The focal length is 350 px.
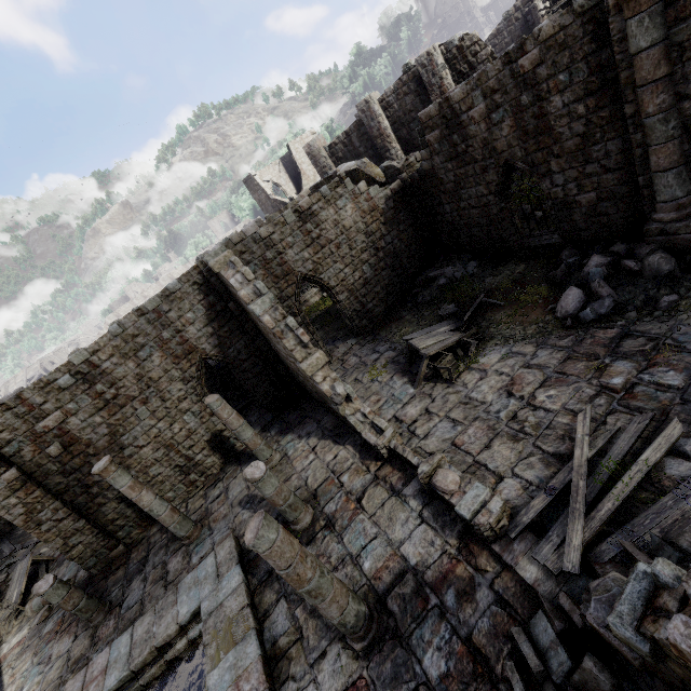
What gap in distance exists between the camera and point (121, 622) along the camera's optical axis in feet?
33.7

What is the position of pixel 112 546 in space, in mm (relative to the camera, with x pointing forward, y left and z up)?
(13102, 8823, -7636)

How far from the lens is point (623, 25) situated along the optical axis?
24.0ft

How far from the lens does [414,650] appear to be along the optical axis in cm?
576

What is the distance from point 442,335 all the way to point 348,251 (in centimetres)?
619

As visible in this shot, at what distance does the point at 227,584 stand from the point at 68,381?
8.66 meters

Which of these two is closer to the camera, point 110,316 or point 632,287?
point 632,287

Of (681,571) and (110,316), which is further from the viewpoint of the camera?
(110,316)

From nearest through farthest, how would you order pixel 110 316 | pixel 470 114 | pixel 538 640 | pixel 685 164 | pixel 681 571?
pixel 681 571 < pixel 538 640 < pixel 685 164 < pixel 470 114 < pixel 110 316

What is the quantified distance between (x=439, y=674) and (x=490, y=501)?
8.89 ft

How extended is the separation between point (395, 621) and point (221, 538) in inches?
264

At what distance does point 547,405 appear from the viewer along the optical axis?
320 inches

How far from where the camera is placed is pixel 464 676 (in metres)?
5.16

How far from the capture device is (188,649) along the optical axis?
339 inches

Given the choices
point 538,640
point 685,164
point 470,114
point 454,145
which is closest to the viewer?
point 538,640

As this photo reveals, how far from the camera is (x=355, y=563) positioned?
762cm

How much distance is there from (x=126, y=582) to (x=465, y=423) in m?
12.4

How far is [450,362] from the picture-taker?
35.8 ft

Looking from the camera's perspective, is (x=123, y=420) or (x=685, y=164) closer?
(x=685, y=164)

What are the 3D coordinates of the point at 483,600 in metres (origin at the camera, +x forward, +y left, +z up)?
(5.77, -2.30, -4.27)

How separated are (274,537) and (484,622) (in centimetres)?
366

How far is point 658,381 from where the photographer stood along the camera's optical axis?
7152 mm

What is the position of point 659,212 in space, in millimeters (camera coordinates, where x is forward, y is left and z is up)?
(8867, -8050, 3422)
